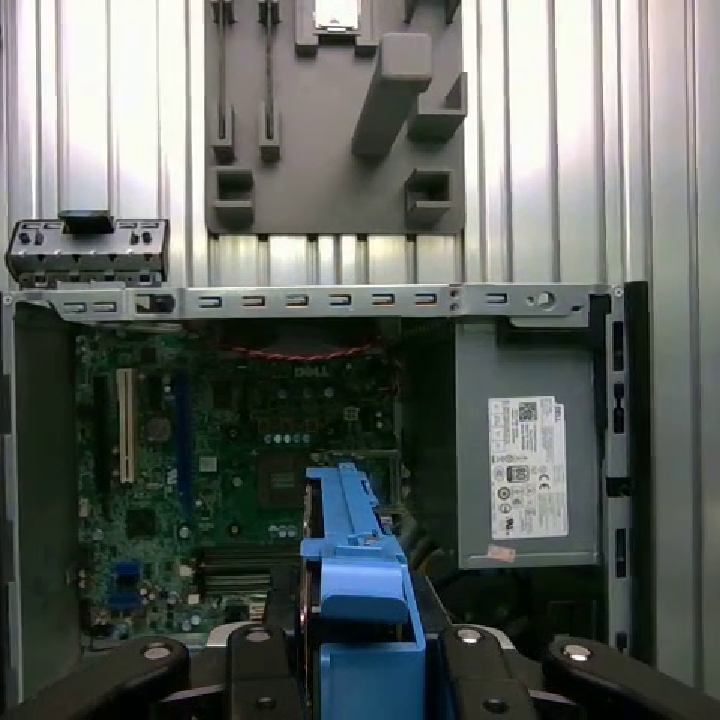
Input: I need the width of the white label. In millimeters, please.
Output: 42 millimeters
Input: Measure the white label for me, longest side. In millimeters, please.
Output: 77 millimeters
